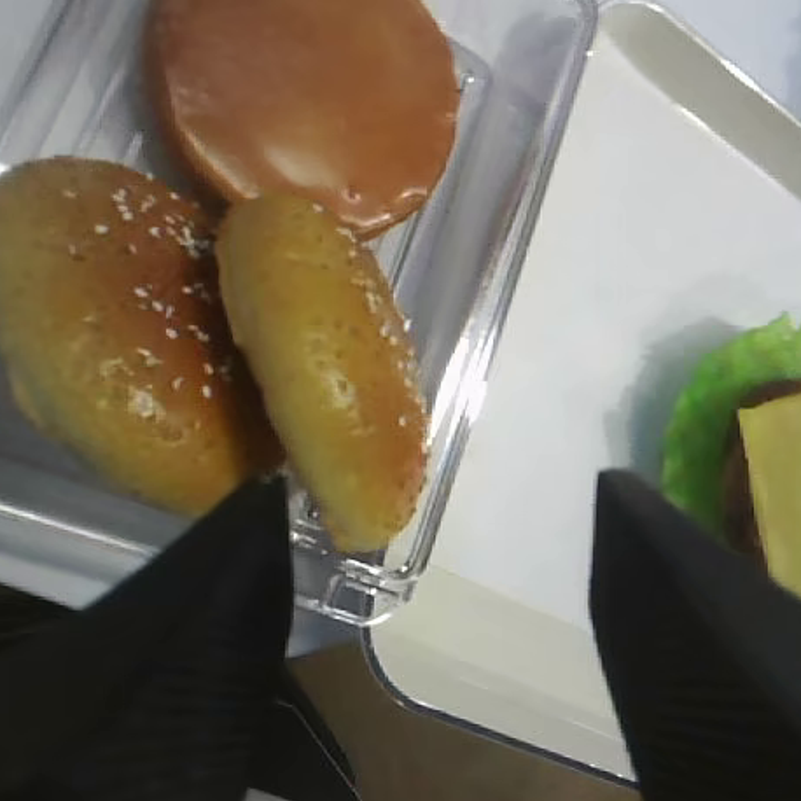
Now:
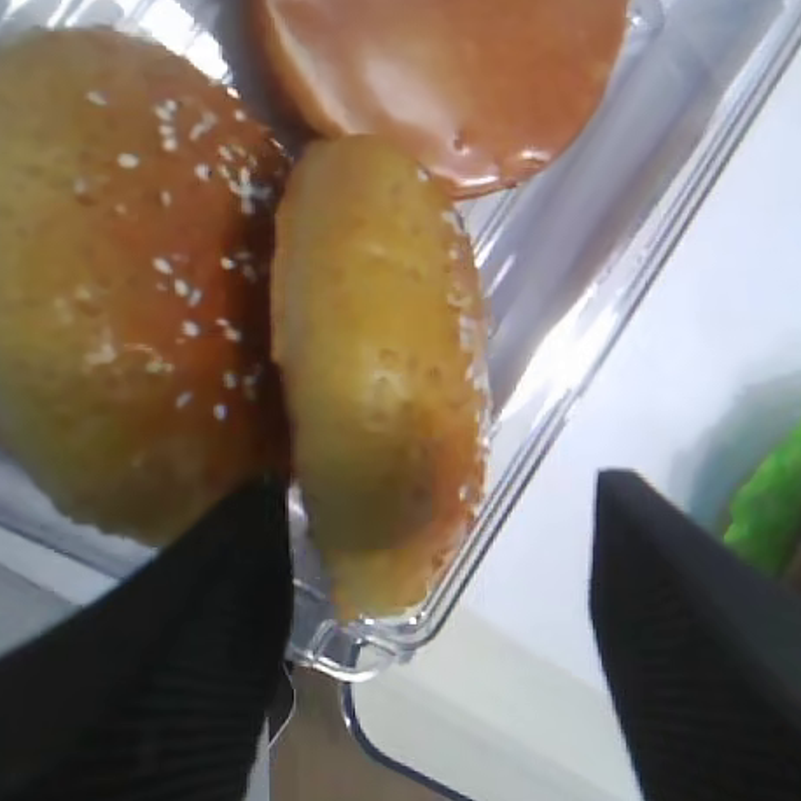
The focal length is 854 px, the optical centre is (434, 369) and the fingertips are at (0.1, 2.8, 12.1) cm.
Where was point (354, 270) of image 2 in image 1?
[277, 270]
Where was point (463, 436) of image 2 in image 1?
[392, 377]
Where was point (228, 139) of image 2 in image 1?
[169, 209]
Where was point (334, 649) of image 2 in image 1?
[349, 601]
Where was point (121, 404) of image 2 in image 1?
[134, 390]
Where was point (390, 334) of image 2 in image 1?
[315, 308]
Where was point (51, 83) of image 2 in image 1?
[36, 190]
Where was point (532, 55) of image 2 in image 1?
[390, 117]
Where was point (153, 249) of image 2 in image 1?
[132, 282]
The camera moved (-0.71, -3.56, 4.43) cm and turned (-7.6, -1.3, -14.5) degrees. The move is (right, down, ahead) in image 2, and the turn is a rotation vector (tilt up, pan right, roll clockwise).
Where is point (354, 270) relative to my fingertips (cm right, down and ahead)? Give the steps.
Same point in image 1: (277, 270)
Lens distortion: small
Corrected for the turn = (277, 270) rotated by (7.6, 1.3, 14.5) degrees = (338, 119)
Shift in y = 119 − 270 = -151 px
Pixels from centre = 119 − 369 = -250 px
Depth = (focal length × move down − pixels from centre × move ahead) ÷ shift = (854 × (-3.56) − (-250) × 4.43) ÷ (-151) = (-3040.24 − (-1107.5)) ÷ (-151) = -1932.74 ÷ (-151) = 12.8 cm
Right of the camera = (x − centre x) × depth ÷ focal length = (354 − 434) × 12.8 ÷ 854 = -1.2 cm
Down from the camera = (y − centre y) × depth ÷ focal length = (270 − 369) × 12.8 ÷ 854 = -1.5 cm
Offset = (right, down, depth) − fingertips = (-1.2, -1.5, 12.8) − (0.1, 2.8, 12.1) = (-1.3, -4.3, 0.7) cm
Would the fingertips close on that exact spot? no
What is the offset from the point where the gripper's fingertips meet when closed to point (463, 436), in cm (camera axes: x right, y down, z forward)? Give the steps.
Same point in image 1: (392, 377)
Lens distortion: small
Corrected for the turn = (392, 377) rotated by (7.6, 1.3, 14.5) degrees = (425, 256)
Shift in y = 256 − 436 = -180 px
Pixels from centre = 256 − 369 = -113 px
Depth = (focal length × move down − pixels from centre × move ahead) ÷ shift = (854 × (-3.56) − (-113) × 4.43) ÷ (-180) = (-3040.24 − (-500.59)) ÷ (-180) = -2539.65 ÷ (-180) = 14.1 cm
Right of the camera = (x − centre x) × depth ÷ focal length = (463 − 434) × 14.1 ÷ 854 = 0.5 cm
Down from the camera = (y − centre y) × depth ÷ focal length = (436 − 369) × 14.1 ÷ 854 = 1.1 cm
Offset = (right, down, depth) − fingertips = (0.5, 1.1, 14.1) − (0.1, 2.8, 12.1) = (0.4, -1.7, 2.0) cm
Would the fingertips close on that exact spot? no
